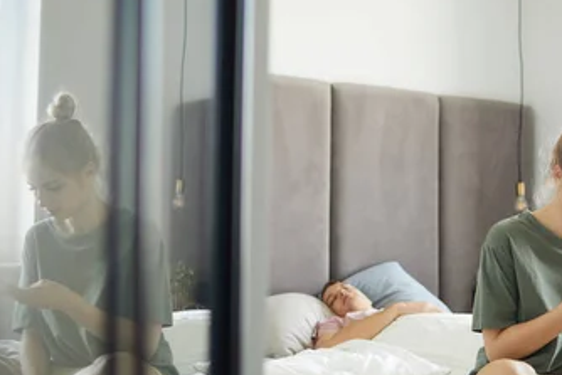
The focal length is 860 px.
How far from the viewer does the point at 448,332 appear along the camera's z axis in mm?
2311

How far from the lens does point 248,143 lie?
1.53 ft

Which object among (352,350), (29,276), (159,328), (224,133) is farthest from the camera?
(352,350)

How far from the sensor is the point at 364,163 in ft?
10.2

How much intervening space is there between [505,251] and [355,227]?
54.2 inches

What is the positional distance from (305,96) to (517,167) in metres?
1.15

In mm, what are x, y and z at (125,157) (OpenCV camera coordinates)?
(-58, -11, 326)

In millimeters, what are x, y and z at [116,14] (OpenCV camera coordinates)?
(-60, -64, 320)

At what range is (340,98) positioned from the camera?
3056 mm

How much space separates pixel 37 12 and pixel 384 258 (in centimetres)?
291

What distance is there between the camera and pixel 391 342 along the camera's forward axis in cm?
237

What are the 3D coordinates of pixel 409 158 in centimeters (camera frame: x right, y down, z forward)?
(49, -11, 324)

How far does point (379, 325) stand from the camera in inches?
97.6

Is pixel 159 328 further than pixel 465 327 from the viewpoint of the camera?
No

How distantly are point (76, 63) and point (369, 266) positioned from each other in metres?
2.84

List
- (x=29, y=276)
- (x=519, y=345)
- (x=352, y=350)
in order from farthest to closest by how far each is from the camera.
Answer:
(x=352, y=350)
(x=519, y=345)
(x=29, y=276)

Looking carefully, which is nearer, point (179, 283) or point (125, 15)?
point (125, 15)

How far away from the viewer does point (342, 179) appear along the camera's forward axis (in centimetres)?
305

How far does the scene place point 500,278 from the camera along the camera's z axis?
5.58ft

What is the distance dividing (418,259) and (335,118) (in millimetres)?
639

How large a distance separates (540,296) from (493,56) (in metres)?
2.17

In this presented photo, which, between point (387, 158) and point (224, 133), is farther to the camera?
point (387, 158)

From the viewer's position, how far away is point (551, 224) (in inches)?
70.3
